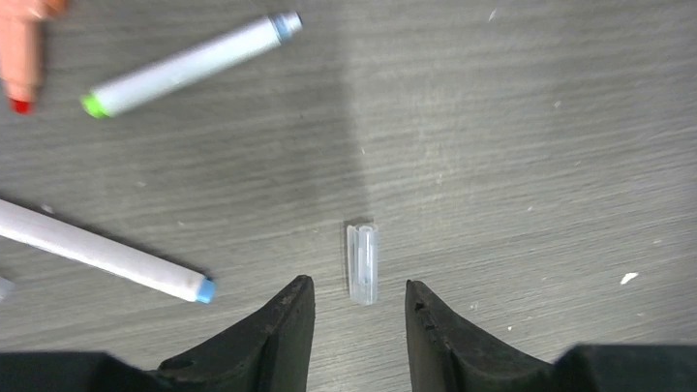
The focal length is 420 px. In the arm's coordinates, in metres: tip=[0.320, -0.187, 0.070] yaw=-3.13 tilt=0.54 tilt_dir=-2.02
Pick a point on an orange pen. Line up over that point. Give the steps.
Orange pen: at (14, 48)
Going straight down, the gripper lands at: (330, 231)
Error right in the image ≈ -0.101 m
Error up in the image ≈ 0.078 m
Image right, in the arm's axes = (cos(yaw), sin(yaw)) = (cos(-3.13), sin(-3.13)) = (-1.000, -0.012)
Image up, in the arm's axes = (-sin(yaw), cos(yaw)) = (0.012, -1.000)
Move = error right × image right + error up × image up = -0.101 × (-1.000, -0.012) + 0.078 × (0.012, -1.000) = (0.102, -0.077) m
Target = tip + move = (0.320, -0.187) + (0.102, -0.077) = (0.422, -0.264) m
Length of the move = √(0.102² + (-0.077)²) = 0.128 m
Already lined up (within 0.02 m)? 0.128 ≥ 0.02, so no
